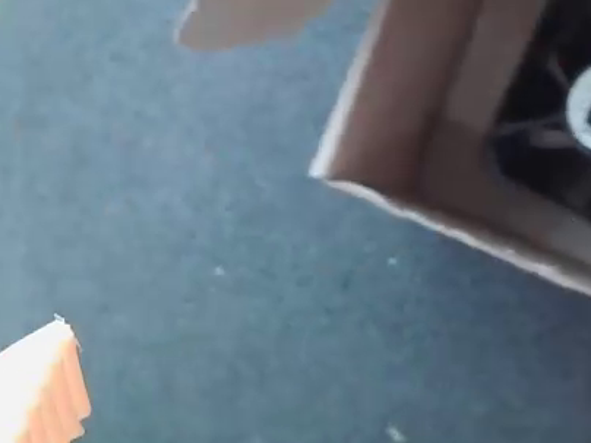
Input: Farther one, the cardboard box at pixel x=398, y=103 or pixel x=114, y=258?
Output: Pixel x=114, y=258.
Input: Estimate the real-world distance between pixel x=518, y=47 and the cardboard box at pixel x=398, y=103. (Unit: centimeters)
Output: 7.2 cm.
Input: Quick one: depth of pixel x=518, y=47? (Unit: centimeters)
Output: 35.8 cm.
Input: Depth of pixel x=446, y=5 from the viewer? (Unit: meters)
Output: 0.336 m.
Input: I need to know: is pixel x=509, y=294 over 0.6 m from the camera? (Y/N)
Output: N.
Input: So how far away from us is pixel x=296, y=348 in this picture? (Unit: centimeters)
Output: 40.6 cm.
